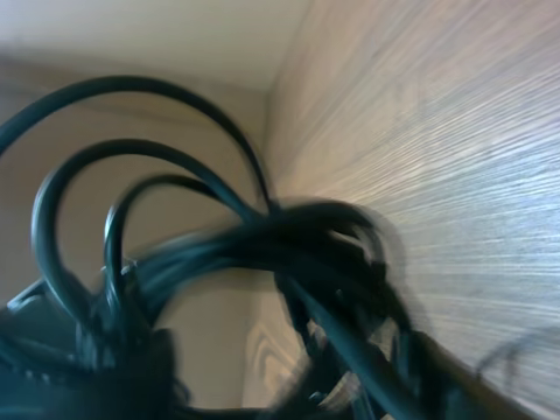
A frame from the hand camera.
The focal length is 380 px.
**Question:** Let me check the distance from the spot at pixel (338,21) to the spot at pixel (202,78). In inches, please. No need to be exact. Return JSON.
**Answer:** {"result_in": 20}

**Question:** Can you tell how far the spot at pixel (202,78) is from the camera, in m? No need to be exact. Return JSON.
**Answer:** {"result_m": 0.93}

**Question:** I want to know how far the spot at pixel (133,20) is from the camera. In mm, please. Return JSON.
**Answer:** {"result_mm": 740}

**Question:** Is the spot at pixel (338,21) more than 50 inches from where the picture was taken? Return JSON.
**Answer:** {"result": false}

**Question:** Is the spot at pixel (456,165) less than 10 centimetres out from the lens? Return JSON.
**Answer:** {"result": false}

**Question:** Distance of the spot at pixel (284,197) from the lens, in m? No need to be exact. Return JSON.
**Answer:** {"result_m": 0.68}

